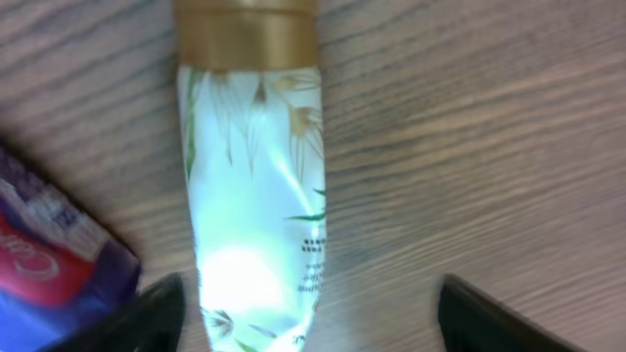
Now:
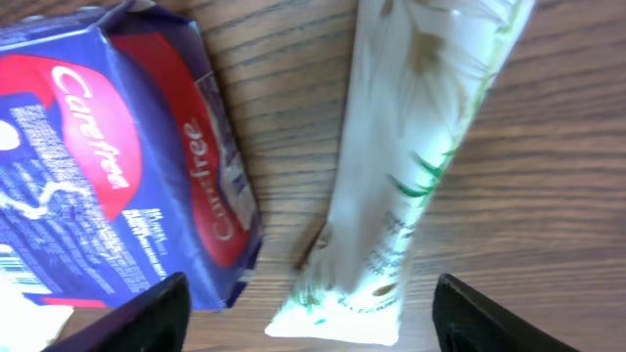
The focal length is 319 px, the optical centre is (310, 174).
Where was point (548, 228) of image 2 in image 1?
[353, 233]
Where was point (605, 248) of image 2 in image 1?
[401, 237]
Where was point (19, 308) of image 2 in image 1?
out of view
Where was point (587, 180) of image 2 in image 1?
[364, 188]
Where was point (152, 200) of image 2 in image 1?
out of view
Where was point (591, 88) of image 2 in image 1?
[333, 119]
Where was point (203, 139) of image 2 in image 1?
out of view
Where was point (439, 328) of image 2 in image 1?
on the gripper
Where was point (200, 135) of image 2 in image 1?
out of view
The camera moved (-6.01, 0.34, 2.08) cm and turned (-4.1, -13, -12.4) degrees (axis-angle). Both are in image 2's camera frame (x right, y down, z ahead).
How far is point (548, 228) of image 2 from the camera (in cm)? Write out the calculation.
In image 1: (353, 233)
Lens distortion: small
Without the rotation = (353, 233) rotated by (4.1, 13, 12.4) degrees = (417, 228)
Parallax in x = 417 - 548 = -131 px
Pixels from centre = 417 - 310 = 107 px
Depth = (focal length * move right - pixels from centre * move ahead) / parallax = (319 * (-6.01) - 107 * 2.08) / (-131) = (-1917.19 - 222.56) / (-131) = -2139.75 / (-131) = 16.3 cm
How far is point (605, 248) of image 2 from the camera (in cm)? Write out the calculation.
In image 1: (401, 237)
Lens distortion: small
Without the rotation = (401, 237) rotated by (4.1, 13, 12.4) degrees = (468, 246)
Parallax in x = 468 - 605 = -137 px
Pixels from centre = 468 - 310 = 158 px
Depth = (focal length * move right - pixels from centre * move ahead) / parallax = (319 * (-6.01) - 158 * 2.08) / (-137) = (-1917.19 - 328.64) / (-137) = -2245.83 / (-137) = 16.4 cm
